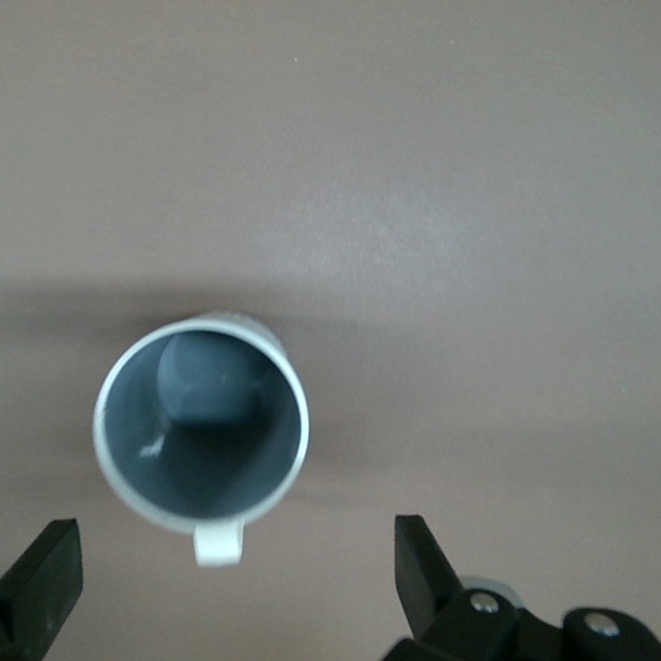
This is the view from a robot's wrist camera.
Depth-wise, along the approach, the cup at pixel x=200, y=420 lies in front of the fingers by 133mm.
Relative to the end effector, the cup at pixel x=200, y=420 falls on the left.
